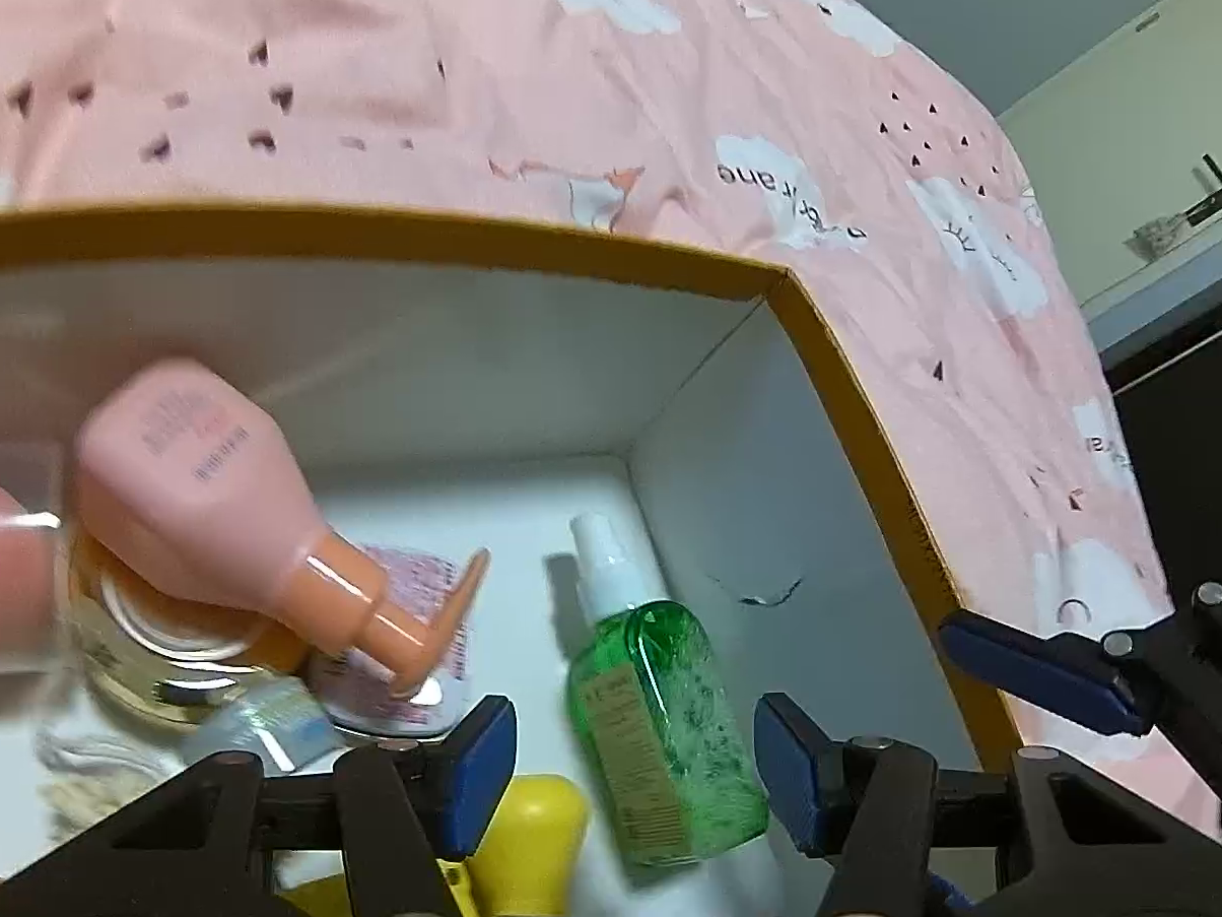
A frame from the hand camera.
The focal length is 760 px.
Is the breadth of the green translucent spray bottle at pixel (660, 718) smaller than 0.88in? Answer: no
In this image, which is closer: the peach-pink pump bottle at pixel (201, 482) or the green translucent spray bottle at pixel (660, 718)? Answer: the peach-pink pump bottle
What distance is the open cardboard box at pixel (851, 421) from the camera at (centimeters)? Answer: 21.9cm
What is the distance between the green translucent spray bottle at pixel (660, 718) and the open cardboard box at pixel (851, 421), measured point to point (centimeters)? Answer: 10.4cm
